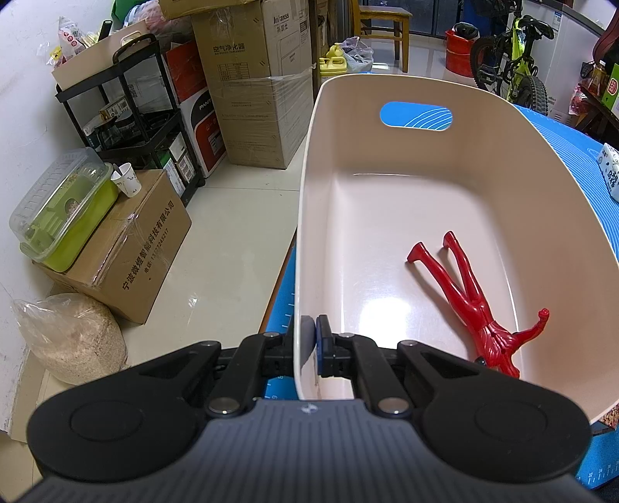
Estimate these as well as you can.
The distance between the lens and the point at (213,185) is ninety-nine centimetres.
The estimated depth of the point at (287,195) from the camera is ninety-three centimetres.
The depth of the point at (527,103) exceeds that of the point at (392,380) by forty-eight centimetres.
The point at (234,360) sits eight centimetres from the camera.
